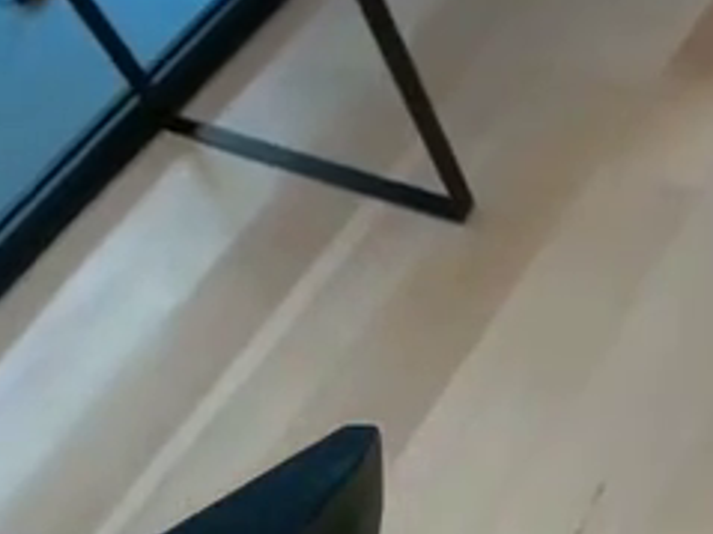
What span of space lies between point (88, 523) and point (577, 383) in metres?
0.197

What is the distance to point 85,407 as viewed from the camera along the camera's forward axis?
0.432 meters

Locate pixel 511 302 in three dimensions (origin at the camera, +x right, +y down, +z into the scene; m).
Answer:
(0.062, 0.014, 0.376)

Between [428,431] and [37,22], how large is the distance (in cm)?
252.2

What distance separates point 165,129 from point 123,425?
0.184m

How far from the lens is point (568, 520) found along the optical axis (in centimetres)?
30.9

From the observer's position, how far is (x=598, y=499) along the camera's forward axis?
0.310 m

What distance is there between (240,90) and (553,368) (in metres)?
0.264

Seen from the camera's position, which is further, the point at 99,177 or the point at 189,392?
the point at 99,177

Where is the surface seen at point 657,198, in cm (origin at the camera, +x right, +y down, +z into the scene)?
(12.2, -2.8, 37.9)

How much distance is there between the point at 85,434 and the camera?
0.421 m

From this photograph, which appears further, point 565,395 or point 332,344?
point 332,344

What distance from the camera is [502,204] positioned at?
0.411m

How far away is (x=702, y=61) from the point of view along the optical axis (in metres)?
0.418

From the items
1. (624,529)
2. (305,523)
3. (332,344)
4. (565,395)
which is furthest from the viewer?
(332,344)

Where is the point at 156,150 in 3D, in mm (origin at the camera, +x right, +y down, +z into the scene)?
(-100, -59, 529)

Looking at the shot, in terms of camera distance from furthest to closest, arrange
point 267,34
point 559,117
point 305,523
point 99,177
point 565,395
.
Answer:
point 267,34 > point 99,177 > point 559,117 > point 565,395 > point 305,523

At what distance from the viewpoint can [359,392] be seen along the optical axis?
0.378 m

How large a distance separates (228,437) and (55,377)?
0.338 ft

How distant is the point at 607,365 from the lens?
0.340 m

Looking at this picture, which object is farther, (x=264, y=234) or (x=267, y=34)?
(x=267, y=34)

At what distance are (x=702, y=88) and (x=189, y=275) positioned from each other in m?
0.245

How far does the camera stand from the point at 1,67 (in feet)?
8.387
